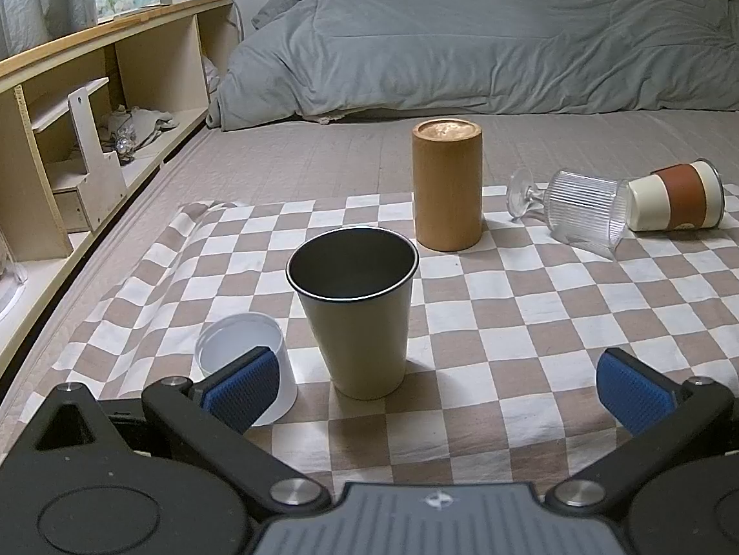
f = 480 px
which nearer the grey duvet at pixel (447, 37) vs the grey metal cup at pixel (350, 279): The grey metal cup
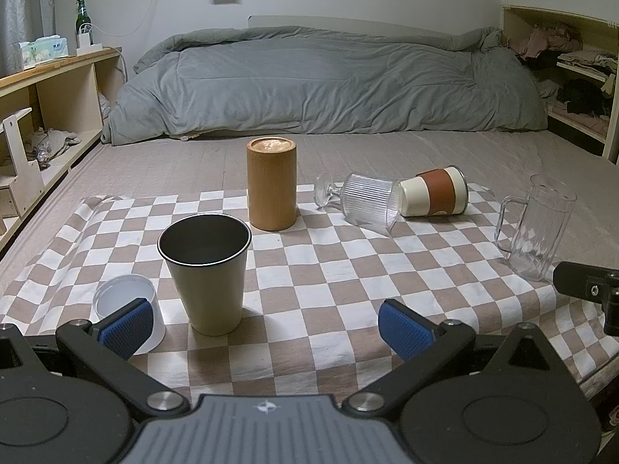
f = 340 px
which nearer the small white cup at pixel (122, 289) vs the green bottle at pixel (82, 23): The small white cup
